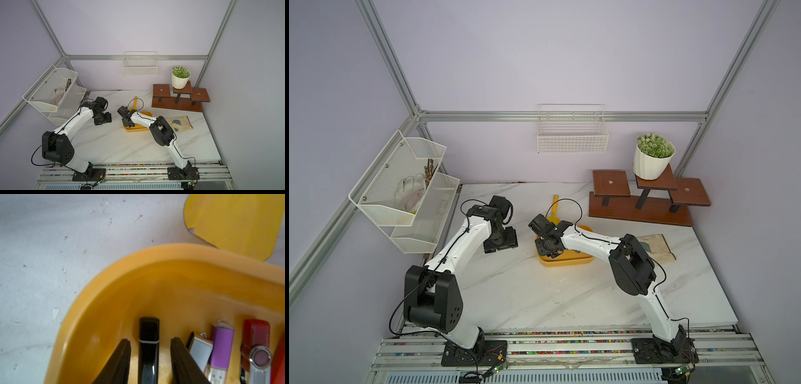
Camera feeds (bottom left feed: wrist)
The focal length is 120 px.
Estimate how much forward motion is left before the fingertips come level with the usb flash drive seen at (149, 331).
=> 0.7 cm
